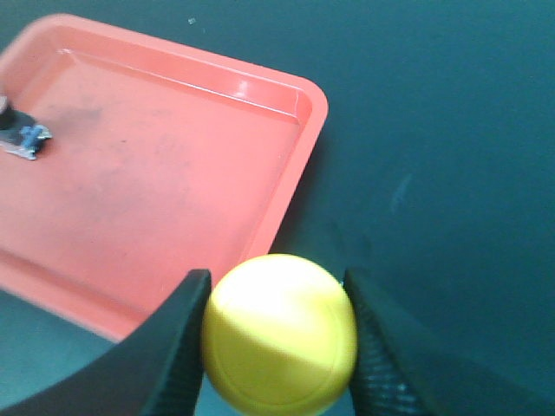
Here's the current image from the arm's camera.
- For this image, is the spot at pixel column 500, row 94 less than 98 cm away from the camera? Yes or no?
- Yes.
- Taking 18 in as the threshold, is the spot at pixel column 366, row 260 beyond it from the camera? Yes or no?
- No.
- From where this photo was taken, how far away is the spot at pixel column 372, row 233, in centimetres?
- Around 36.0 cm.
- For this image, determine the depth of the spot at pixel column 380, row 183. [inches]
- Around 15.0 in.
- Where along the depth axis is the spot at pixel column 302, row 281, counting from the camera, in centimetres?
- Around 10.4 cm.
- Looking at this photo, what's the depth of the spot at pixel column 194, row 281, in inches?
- Around 4.2 in.
